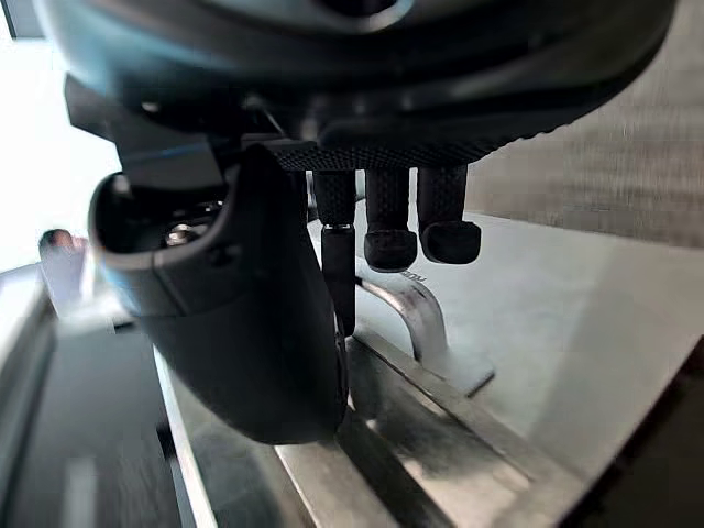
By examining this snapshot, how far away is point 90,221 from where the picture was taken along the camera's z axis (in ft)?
0.167

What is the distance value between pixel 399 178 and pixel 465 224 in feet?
0.108

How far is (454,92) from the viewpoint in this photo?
1.94 inches

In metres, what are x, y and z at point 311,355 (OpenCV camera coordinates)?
(-0.011, 0.020, 0.074)

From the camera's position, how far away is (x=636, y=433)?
0.489 feet

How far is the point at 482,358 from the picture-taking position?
203mm

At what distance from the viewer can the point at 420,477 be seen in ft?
0.381

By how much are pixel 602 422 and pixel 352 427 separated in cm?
11.9

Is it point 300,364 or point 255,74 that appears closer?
point 255,74

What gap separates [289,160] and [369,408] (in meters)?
0.104

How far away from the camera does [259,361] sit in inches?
2.52

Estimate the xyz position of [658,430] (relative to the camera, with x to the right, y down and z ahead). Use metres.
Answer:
(0.137, 0.075, 0.152)

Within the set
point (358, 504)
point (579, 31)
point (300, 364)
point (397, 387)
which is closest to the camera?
point (579, 31)

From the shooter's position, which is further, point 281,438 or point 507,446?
point 507,446

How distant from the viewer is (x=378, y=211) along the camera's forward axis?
0.446ft

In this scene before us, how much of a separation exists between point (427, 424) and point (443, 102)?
11.9cm

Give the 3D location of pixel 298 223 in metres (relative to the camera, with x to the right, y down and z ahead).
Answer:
(-0.013, -0.009, 0.071)

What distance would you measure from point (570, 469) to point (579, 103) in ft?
0.488

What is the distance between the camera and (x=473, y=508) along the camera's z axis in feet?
0.348

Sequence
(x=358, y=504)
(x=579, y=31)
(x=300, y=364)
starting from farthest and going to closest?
(x=358, y=504) > (x=300, y=364) > (x=579, y=31)

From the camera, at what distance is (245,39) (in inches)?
1.67

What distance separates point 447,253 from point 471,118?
0.083 m
